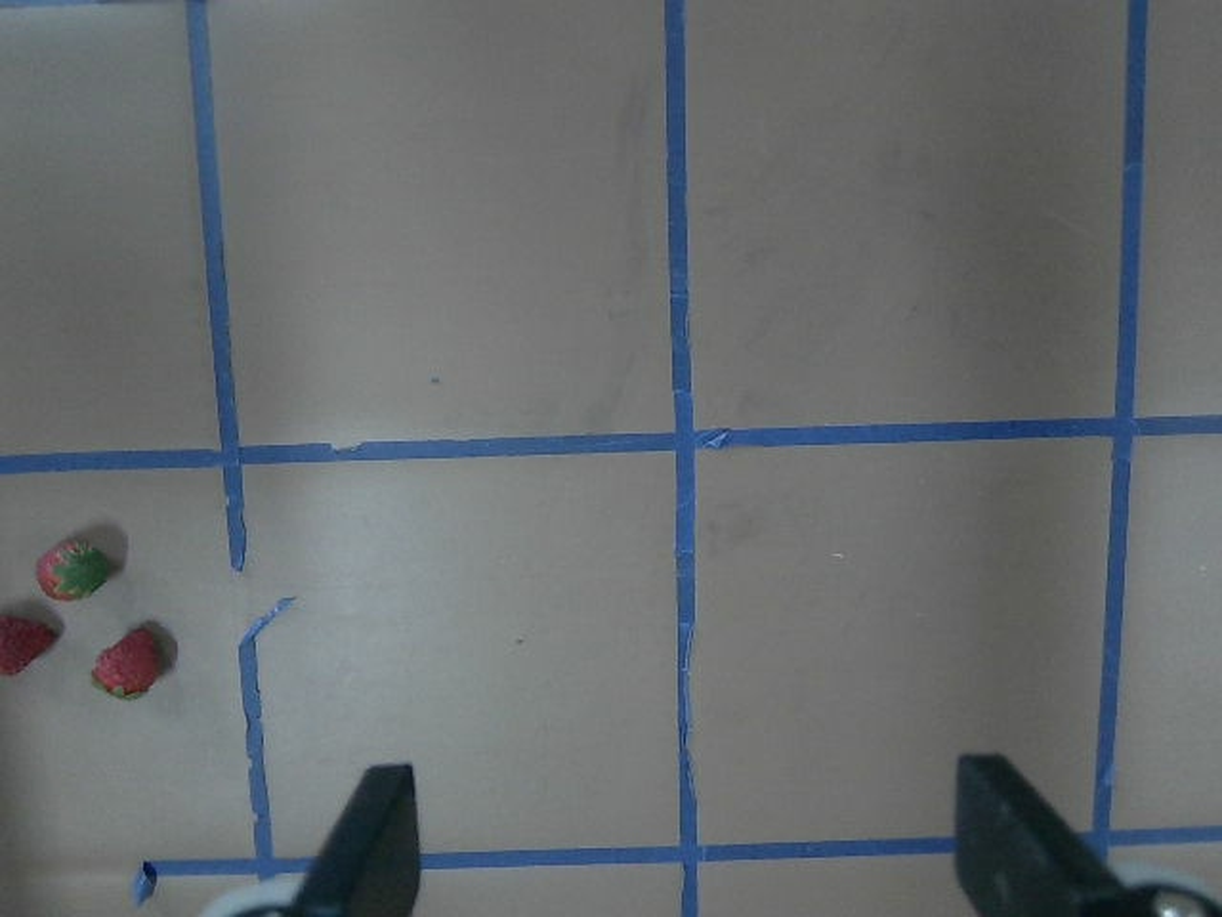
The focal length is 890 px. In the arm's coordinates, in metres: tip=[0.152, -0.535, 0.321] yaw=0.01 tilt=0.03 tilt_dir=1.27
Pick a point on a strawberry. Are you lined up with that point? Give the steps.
Strawberry: pixel (73, 568)
Going straight down, the gripper lands at: (637, 524)
Offset right in the picture ~ -0.293 m
Offset up in the picture ~ -0.011 m
Picture right, in the arm's axes = (cos(yaw), sin(yaw)) = (cos(0.01), sin(0.01)) = (1.000, 0.010)
Picture up, in the arm's axes = (-sin(yaw), cos(yaw)) = (-0.010, 1.000)
Move = offset right * picture right + offset up * picture up = -0.293 * (1.000, 0.010) + (-0.011) * (-0.010, 1.000) = (-0.293, -0.014) m
Target = tip + move = (0.152, -0.535) + (-0.293, -0.014) = (-0.141, -0.549) m
Distance to move = sqrt((-0.293)**2 + (-0.014)**2) = 0.293 m
Lined up (within 0.02 m)? 0.293 >= 0.02, so no
